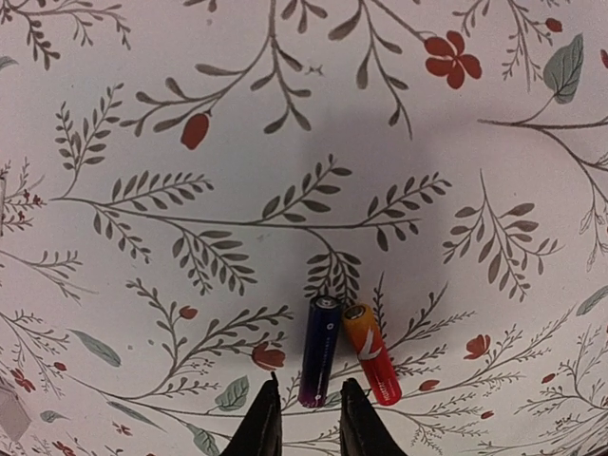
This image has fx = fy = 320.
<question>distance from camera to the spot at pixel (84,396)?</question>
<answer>Roughly 4.7 in.</answer>
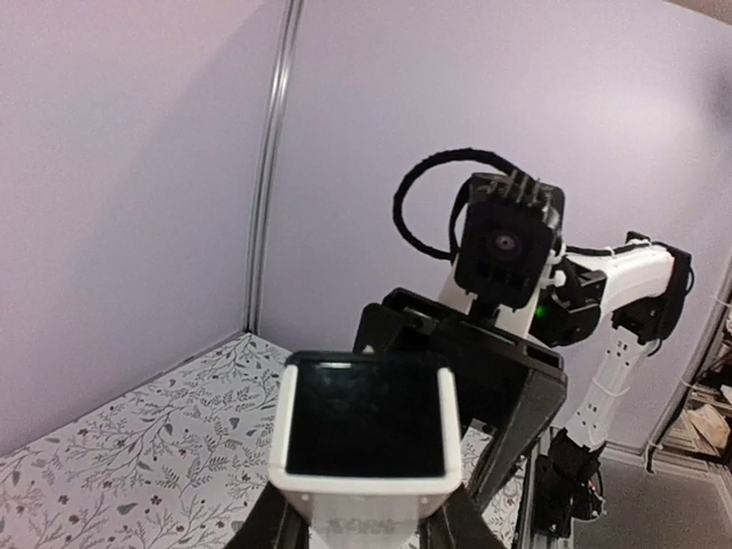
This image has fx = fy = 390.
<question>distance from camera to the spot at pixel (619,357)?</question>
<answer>Roughly 17.4 in.</answer>
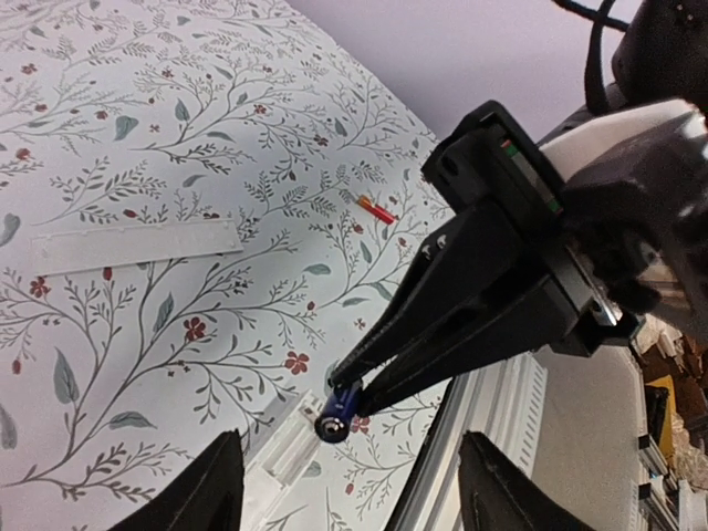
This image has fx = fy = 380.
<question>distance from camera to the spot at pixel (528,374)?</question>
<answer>Roughly 15.9 in.</answer>
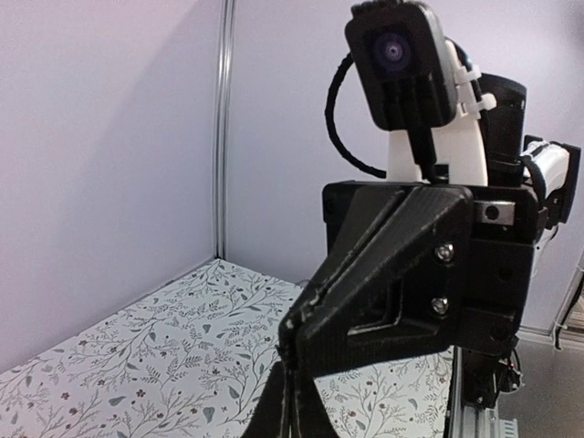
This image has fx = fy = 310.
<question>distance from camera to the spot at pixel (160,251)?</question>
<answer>Roughly 29.9 in.</answer>
